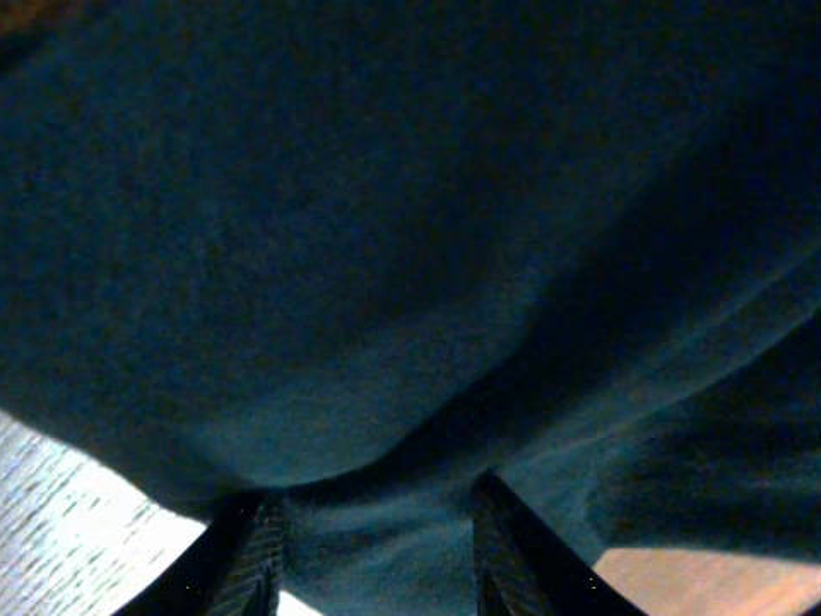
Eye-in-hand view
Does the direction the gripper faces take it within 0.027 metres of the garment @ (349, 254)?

no

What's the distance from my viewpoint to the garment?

0.077 metres

